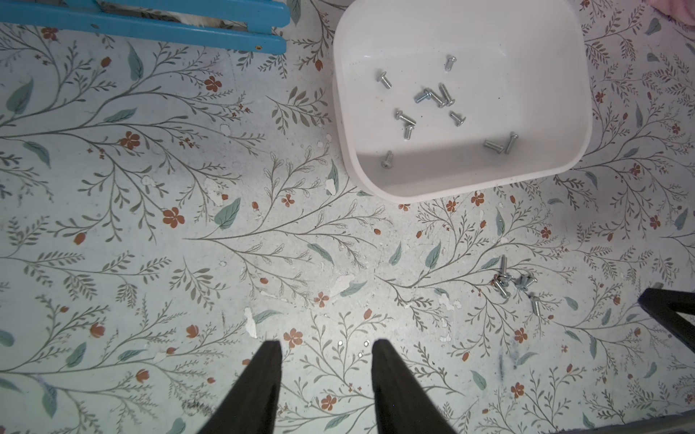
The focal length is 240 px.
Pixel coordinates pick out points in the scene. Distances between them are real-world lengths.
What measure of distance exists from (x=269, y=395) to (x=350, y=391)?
0.785ft

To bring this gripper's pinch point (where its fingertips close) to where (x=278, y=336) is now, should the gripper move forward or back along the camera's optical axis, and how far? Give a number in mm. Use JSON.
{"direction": "forward", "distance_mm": 154}

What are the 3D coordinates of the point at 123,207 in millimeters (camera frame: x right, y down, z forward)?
(-193, -7, 225)

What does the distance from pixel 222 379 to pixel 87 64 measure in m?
0.303

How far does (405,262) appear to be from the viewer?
10.77 inches

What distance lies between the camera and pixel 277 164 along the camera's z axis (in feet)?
0.816

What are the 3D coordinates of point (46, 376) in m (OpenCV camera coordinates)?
(-0.256, 0.136, 0.217)

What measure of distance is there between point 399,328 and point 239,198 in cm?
21.7

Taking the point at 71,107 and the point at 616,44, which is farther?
the point at 616,44

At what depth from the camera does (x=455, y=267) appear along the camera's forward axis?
28.6cm

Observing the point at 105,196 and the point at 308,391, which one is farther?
the point at 105,196

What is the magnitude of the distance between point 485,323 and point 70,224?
1.448 ft

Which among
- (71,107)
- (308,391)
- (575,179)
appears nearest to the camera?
(308,391)

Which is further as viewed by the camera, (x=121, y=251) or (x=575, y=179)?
(x=575, y=179)

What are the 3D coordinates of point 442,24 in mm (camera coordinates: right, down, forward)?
(107, -174, 236)

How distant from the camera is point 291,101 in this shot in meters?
0.251

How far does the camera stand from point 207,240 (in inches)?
9.36

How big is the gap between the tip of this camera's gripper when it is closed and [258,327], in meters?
0.177

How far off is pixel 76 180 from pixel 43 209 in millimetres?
35

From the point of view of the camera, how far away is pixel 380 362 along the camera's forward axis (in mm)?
78

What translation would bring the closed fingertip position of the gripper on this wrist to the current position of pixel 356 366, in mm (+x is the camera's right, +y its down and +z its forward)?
(25, 102, 167)

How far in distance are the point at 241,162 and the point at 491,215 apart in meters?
0.291

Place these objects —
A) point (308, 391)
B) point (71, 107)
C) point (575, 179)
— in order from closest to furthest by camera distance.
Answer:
point (308, 391) → point (71, 107) → point (575, 179)

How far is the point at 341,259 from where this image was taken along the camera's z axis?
0.855 ft

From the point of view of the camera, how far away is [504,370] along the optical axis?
29.8 centimetres

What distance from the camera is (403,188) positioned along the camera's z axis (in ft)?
0.878

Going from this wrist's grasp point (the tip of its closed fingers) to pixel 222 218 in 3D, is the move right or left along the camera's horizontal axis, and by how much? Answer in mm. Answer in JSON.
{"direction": "left", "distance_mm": 108}
